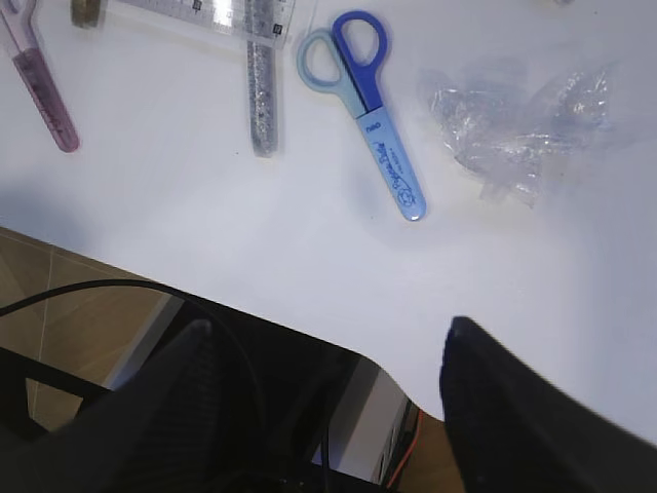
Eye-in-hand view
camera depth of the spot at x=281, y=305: 33.5 centimeters
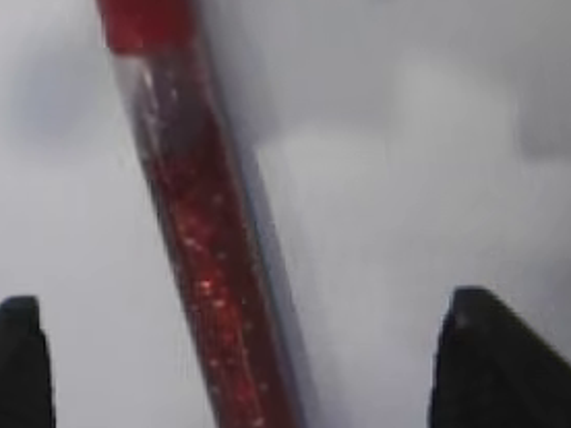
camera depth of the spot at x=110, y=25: 14.7 centimeters
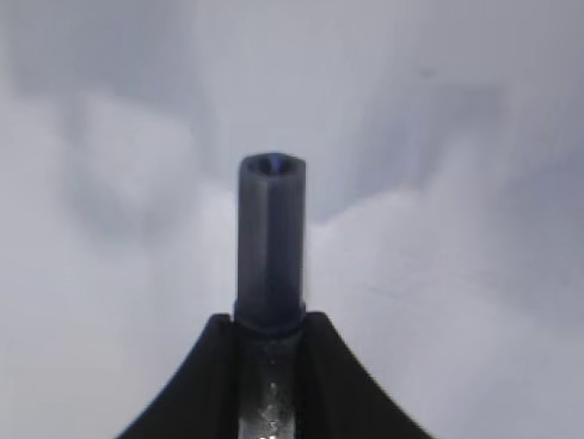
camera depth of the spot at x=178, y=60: 13.6 centimeters
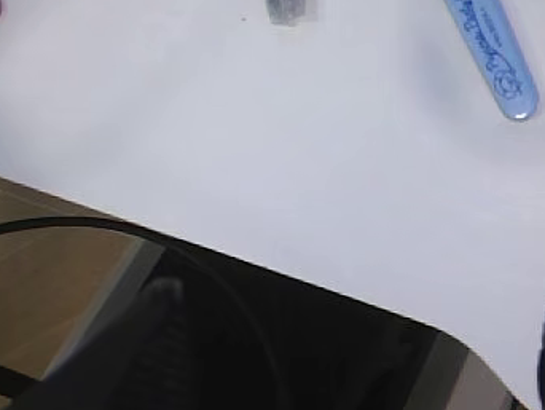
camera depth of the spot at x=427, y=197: 31.3 centimeters
